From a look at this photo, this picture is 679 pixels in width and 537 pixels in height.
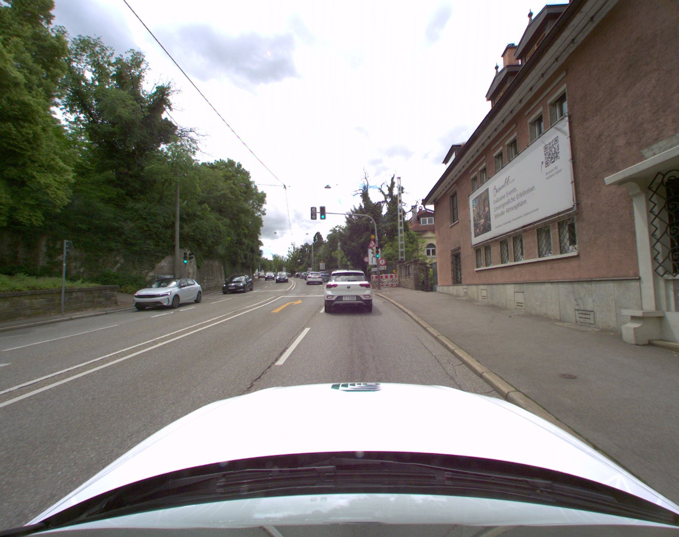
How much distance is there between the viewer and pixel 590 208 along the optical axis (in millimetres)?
5987

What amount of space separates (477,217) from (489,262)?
6.00 feet

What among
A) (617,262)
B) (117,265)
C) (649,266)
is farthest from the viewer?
(117,265)

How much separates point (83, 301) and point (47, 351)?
27.4 ft

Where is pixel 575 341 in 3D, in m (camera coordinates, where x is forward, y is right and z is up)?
(5.24, 4.28, -1.30)

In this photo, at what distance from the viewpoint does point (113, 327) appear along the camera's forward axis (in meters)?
10.0

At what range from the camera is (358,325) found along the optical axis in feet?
28.4

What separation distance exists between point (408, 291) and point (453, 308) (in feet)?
28.5

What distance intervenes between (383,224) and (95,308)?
27.9 m

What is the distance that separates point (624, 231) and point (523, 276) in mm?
3479

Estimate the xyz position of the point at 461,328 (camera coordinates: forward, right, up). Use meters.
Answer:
(7.13, 2.97, -1.43)

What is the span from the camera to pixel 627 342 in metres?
4.78

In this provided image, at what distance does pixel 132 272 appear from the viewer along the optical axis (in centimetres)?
2166

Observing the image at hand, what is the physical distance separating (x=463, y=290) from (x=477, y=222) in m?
3.22

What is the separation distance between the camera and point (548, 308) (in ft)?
24.1

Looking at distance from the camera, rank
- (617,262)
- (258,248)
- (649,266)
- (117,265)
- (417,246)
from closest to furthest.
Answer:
(649,266)
(617,262)
(117,265)
(417,246)
(258,248)

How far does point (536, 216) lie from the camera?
7.75 metres

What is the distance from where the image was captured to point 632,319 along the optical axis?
4846 millimetres

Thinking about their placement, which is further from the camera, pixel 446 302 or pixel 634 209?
pixel 446 302

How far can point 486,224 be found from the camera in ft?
35.4

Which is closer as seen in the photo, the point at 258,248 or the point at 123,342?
the point at 123,342

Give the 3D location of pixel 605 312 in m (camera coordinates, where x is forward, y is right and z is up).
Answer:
(5.61, 5.20, -0.85)
